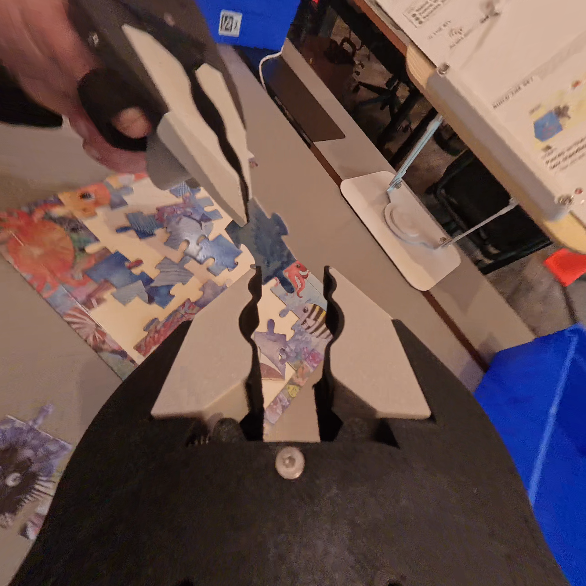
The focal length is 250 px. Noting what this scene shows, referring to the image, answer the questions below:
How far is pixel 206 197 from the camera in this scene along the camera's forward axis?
0.303m

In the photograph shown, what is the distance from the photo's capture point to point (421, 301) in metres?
0.369

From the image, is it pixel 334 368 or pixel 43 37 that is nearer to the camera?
pixel 334 368

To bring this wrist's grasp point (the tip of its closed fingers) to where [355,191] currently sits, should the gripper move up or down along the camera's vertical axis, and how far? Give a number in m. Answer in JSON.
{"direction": "up", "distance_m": 0.156}

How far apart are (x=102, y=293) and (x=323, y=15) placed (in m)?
2.708

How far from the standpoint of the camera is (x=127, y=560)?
0.125ft

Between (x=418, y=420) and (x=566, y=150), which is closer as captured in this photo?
(x=418, y=420)

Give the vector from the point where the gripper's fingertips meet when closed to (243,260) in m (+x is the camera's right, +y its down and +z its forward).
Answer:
(-0.059, -0.023, 0.134)

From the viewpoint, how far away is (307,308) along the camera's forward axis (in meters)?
0.292

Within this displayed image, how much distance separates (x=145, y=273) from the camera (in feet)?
0.780

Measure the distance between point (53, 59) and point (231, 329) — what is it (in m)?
0.185

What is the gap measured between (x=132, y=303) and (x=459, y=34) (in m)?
0.462

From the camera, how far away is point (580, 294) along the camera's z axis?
239.8 centimetres

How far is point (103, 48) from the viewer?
0.362ft

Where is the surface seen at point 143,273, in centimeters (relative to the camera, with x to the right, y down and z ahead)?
(-14.4, -1.9, 23.7)

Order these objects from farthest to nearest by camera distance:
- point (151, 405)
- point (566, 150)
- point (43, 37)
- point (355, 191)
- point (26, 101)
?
1. point (355, 191)
2. point (566, 150)
3. point (26, 101)
4. point (43, 37)
5. point (151, 405)

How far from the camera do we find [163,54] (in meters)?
0.130

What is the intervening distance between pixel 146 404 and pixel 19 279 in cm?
23.5

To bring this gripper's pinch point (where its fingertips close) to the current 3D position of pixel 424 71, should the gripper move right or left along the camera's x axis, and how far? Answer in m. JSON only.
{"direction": "right", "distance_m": 0.158}

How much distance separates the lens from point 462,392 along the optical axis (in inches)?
2.67

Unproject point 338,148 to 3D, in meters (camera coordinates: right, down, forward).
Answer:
(0.085, -0.270, 0.459)

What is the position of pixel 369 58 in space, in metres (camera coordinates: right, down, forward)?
(0.447, -1.378, 1.444)

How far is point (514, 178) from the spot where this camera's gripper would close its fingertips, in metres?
0.285

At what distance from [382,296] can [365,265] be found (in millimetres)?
51

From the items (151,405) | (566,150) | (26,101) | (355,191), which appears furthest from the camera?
(355,191)

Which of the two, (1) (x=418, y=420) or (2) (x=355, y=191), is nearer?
(1) (x=418, y=420)

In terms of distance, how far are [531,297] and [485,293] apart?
7.430ft
